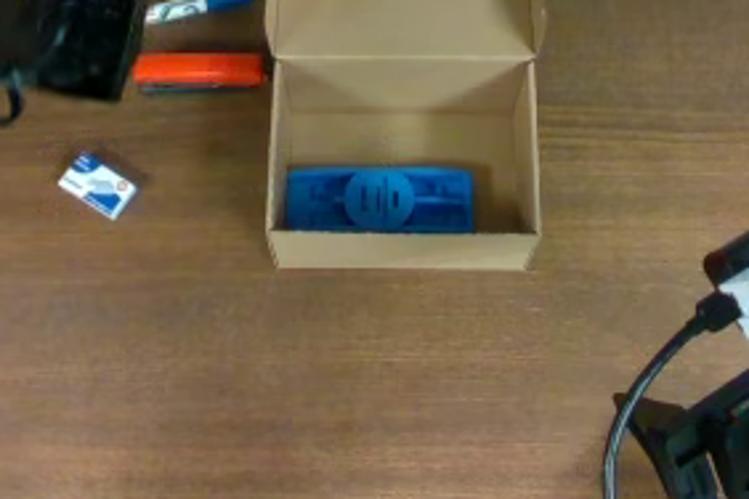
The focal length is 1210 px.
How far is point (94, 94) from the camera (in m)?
0.654
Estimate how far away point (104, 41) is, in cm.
65.7
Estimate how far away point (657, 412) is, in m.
0.571
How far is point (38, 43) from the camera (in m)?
0.613
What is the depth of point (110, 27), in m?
0.658
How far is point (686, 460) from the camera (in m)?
0.552
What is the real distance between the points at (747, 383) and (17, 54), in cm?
38.5
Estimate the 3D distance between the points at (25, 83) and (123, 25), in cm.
6.3
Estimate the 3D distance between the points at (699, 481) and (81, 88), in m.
0.371
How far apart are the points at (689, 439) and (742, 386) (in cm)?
3.5
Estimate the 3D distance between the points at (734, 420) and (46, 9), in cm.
38.1
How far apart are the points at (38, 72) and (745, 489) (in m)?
0.406
